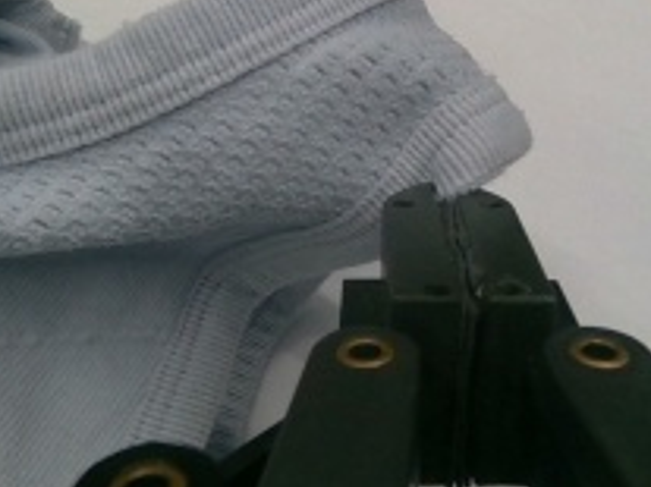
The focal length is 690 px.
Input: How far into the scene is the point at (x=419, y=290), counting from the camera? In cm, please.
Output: About 7.9 centimetres from the camera.
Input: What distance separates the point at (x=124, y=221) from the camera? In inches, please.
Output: Somewhere near 4.4 inches.
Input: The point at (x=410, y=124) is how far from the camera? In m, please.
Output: About 0.115 metres.
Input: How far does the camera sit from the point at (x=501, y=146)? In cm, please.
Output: It's 11.5 centimetres away.
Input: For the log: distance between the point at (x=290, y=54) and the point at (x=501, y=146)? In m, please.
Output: Just about 0.039 metres.
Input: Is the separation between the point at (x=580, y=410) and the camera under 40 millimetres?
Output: no
